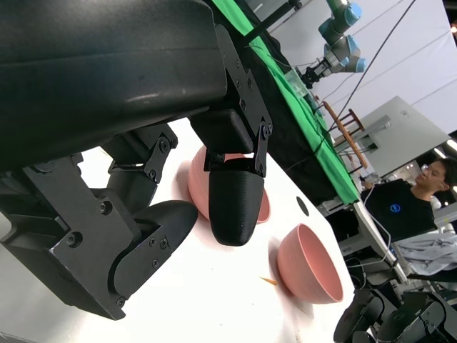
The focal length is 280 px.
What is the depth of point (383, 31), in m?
1.99
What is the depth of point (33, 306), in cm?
15.2
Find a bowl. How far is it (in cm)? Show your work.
Pixel: (308, 273)
Endpoints: (288, 233), (323, 303)
Apparent size = √((323 - 288)² + (303 - 233)²) = 78 px
Physical size ≈ 10.1 cm
Depth = focal length · physical size / apparent size = 280 · 10.1 / 78 = 36.3 cm
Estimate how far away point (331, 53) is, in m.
1.34
